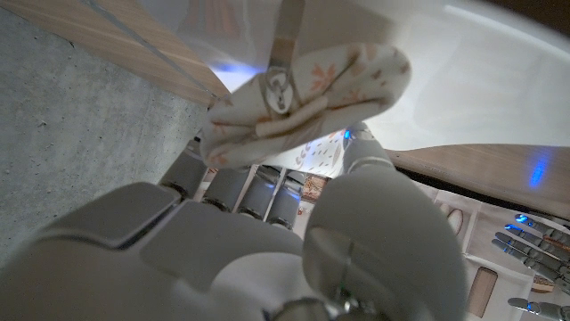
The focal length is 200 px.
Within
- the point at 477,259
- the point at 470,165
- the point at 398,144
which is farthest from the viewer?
the point at 477,259

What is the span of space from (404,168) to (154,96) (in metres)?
0.812

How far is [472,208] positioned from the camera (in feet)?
2.250

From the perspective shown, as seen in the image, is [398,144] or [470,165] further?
[470,165]

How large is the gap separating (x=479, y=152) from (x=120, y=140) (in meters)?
0.699

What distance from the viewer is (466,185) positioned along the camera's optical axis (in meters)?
0.600

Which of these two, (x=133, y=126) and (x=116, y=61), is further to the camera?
(x=133, y=126)

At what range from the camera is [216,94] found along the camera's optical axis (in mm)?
395

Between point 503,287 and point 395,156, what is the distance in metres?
0.671

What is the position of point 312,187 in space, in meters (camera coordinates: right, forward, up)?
(0.111, 0.705, -0.074)

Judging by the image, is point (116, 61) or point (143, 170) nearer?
point (116, 61)

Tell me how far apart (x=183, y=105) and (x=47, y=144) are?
422 millimetres

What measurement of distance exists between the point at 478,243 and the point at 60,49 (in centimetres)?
119.8

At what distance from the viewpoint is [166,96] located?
24.85 inches

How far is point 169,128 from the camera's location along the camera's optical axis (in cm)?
69.4

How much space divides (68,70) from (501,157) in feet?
2.153

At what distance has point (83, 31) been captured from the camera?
253mm

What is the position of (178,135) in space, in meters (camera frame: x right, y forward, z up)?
(-0.397, 0.764, 0.105)

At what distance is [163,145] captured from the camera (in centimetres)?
68.8

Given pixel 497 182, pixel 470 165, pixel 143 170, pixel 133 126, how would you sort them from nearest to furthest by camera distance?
pixel 470 165 → pixel 497 182 → pixel 133 126 → pixel 143 170

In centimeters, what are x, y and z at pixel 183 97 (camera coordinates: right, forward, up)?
(-31.9, 64.8, 20.5)

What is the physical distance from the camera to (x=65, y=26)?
253 mm

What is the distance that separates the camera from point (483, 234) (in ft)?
2.249
